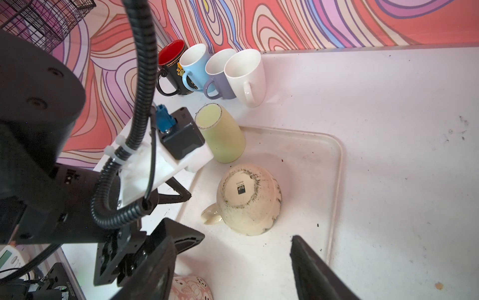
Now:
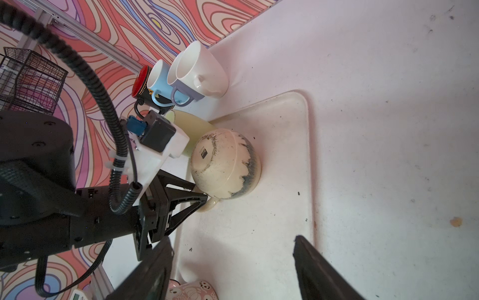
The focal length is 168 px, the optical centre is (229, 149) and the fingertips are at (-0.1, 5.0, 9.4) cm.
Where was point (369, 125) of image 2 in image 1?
[388, 191]
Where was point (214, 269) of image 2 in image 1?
[213, 269]
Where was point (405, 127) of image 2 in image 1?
[415, 204]
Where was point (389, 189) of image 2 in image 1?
[395, 247]
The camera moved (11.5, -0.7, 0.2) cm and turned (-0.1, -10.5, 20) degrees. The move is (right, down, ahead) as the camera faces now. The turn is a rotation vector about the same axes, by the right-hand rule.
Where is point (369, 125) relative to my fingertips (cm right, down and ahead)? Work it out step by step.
Same point in image 1: (388, 191)
Lens distortion: small
With the camera's turn undone = (388, 191) rotated by (0.1, 10.5, -20) degrees = (466, 124)
Parallax in x = 466 - 369 = 97 px
Pixels from centre = 466 - 229 = 237 px
Depth = (focal length * move right - pixels from centre * move ahead) / parallax = (168 * 11.5 - 237 * 0.2) / 97 = (1932 - 47.4) / 97 = 1884.6 / 97 = 19.4 cm
Right of the camera ≈ 16.2 cm
Down from the camera ≈ -2.6 cm
Offset = (right, down, depth) - fingertips = (16.2, -2.6, 19.4) - (-0.1, 5.0, 9.4) = (16.3, -7.6, 10.0) cm
If I closed now, would that point be between the fingertips? no
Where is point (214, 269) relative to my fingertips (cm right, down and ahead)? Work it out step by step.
Same point in image 1: (213, 269)
Lens distortion: small
With the camera's turn undone = (213, 269) rotated by (0.1, 10.5, -20) degrees = (286, 264)
Parallax in x = 286 - 214 = 72 px
Pixels from centre = 286 - 229 = 57 px
Depth = (focal length * move right - pixels from centre * move ahead) / parallax = (168 * 11.5 - 57 * 0.2) / 72 = (1932 - 11.4) / 72 = 1920.6 / 72 = 26.7 cm
Right of the camera ≈ -2.3 cm
Down from the camera ≈ 18.0 cm
Offset = (right, down, depth) - fingertips = (-2.3, 18.0, 26.7) - (-0.1, 5.0, 9.4) = (-2.2, 13.0, 17.3) cm
If I closed now, would that point be between the fingertips? no
